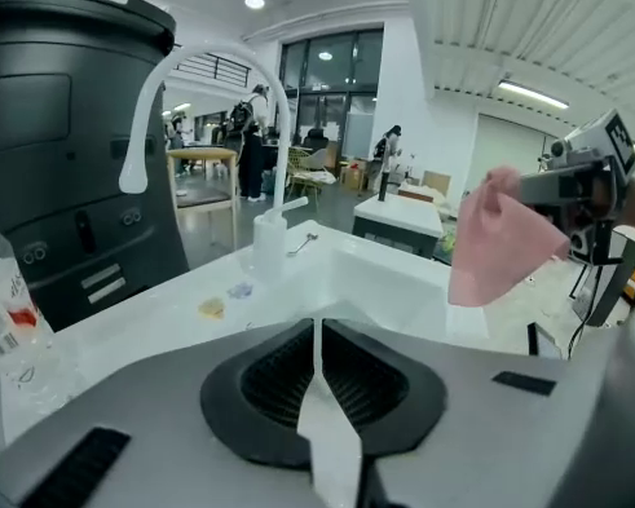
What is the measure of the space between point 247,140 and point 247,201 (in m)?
0.815

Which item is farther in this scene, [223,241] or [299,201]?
[223,241]

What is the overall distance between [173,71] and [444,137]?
285.32 inches

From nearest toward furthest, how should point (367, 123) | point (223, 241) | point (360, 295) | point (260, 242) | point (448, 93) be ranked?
point (260, 242) < point (360, 295) < point (223, 241) < point (448, 93) < point (367, 123)

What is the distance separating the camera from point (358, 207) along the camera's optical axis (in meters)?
0.917

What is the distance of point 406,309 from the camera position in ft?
1.433

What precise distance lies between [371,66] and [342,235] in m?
5.874

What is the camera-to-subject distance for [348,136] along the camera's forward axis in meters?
4.782

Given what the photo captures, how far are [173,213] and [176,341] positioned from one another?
429 millimetres

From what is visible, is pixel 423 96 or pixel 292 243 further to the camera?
pixel 423 96

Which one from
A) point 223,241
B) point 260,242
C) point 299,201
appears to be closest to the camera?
point 299,201

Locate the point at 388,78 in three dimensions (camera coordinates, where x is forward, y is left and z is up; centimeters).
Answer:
(347.5, -178.6, 426.4)

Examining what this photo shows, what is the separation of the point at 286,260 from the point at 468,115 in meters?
5.433

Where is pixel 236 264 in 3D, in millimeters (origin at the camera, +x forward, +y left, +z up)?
(359, 155, -22)

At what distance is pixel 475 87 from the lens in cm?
238.0

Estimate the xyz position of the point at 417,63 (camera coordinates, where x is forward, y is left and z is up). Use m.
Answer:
(3.016, -2.419, 4.423)

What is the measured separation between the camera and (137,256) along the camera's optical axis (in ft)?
1.302

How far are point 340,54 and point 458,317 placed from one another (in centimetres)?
661.8

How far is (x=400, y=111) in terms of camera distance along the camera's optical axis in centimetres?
378.4

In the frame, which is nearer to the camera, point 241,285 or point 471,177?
point 241,285

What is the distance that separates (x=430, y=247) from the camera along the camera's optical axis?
0.794m

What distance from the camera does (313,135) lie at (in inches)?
128.76

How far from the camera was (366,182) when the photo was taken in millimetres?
4422
